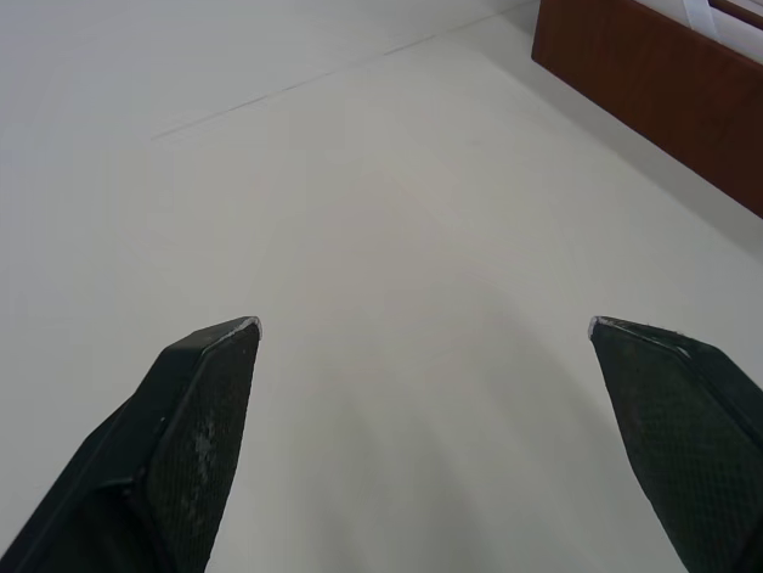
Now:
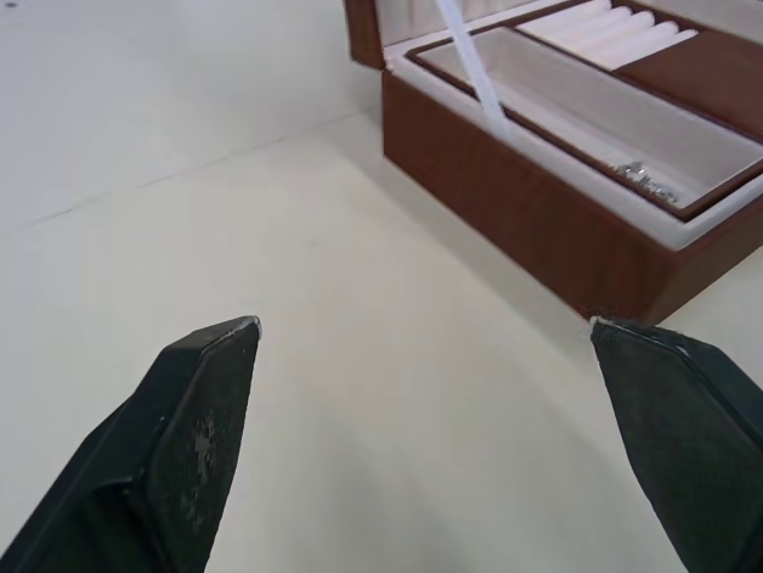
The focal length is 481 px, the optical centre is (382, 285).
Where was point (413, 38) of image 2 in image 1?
out of view
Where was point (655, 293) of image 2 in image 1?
out of view
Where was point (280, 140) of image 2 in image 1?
[423, 47]
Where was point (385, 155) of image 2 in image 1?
[535, 59]
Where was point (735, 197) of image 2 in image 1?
out of view
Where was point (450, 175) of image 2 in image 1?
[617, 76]
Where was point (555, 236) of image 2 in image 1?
[745, 132]
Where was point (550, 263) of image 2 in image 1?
[731, 162]
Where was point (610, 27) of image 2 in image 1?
out of view
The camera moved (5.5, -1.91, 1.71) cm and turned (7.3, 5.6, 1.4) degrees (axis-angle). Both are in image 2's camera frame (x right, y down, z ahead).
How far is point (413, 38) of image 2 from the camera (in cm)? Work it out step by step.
Match in image 1: out of view, so can't triangulate
Depth ≈ 25.3 cm
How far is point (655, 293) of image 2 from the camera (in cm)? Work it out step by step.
Match in image 1: out of view, so can't triangulate
Depth ≈ 16.2 cm
